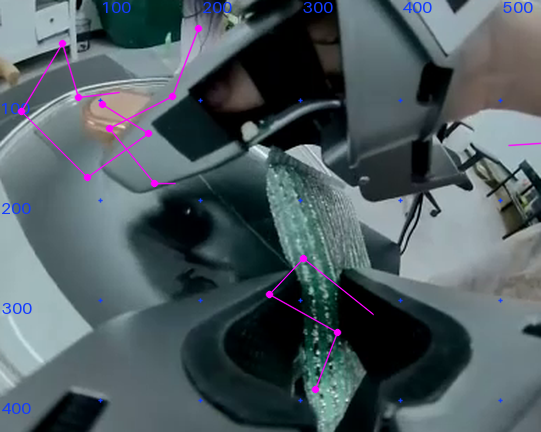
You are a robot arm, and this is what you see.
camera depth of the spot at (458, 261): 135 centimetres
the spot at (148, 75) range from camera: 142 centimetres
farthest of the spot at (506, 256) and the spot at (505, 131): the spot at (505, 131)
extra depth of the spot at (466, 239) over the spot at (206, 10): 53 centimetres
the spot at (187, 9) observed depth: 96 centimetres
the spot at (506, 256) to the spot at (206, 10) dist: 390 centimetres
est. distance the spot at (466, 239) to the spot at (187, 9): 305 centimetres
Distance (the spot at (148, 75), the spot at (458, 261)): 302 centimetres
